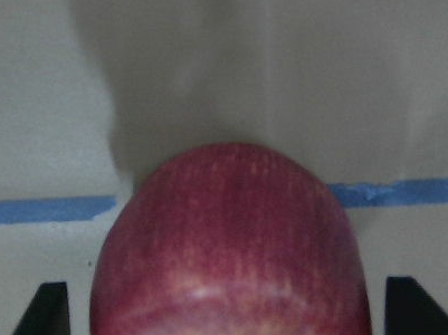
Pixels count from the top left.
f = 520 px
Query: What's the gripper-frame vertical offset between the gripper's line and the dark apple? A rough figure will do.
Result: 3 centimetres up
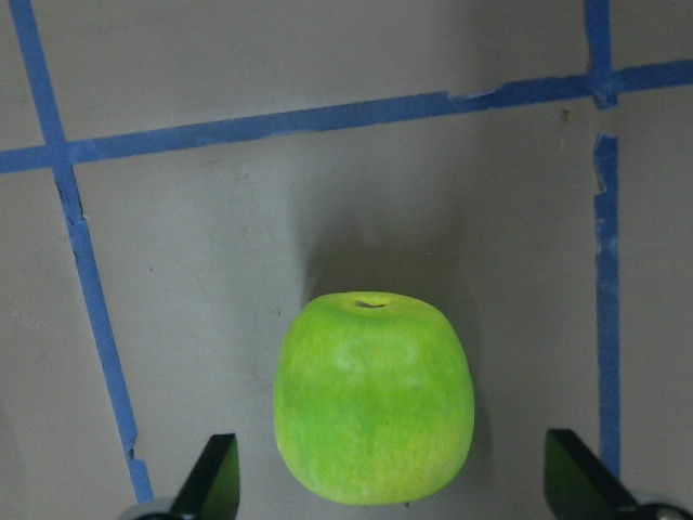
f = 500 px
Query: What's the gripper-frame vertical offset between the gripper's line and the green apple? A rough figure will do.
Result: 1 centimetre up
